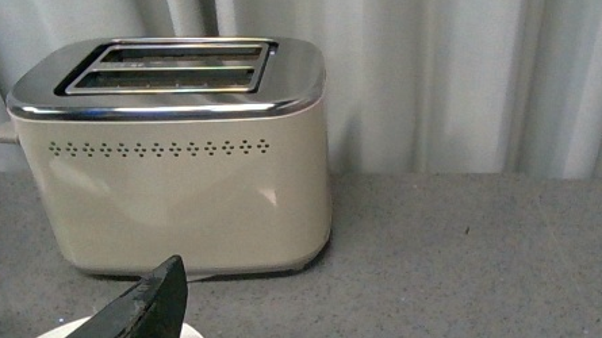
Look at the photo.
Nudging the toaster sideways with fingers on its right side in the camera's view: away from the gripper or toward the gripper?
away from the gripper
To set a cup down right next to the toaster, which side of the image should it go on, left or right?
left
